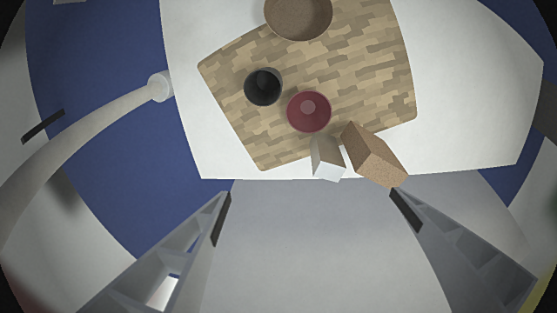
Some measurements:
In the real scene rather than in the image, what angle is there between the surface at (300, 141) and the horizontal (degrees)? 0
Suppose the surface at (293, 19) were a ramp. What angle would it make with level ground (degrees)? 0
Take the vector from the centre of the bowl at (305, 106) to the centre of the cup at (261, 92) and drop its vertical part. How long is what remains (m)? 0.122
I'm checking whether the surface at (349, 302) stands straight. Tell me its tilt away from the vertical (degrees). 0
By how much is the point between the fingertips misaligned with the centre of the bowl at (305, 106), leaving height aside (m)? 0.081
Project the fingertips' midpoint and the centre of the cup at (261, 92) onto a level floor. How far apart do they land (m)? 0.077
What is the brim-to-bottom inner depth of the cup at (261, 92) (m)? 0.098
